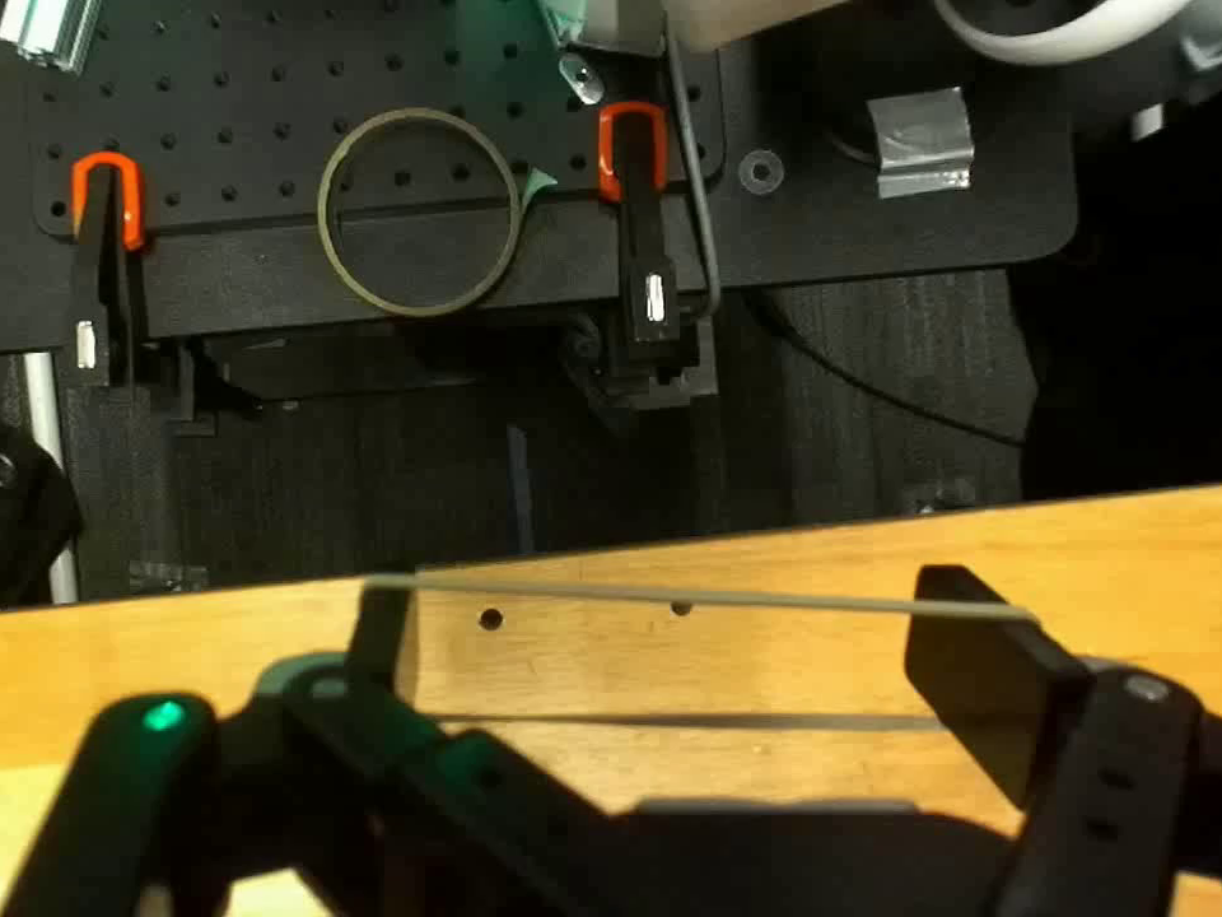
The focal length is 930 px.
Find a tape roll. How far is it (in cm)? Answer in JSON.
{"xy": [410, 116], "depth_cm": 44.6}
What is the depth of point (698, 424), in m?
1.219
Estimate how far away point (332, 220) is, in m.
0.455
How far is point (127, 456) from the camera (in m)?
1.276
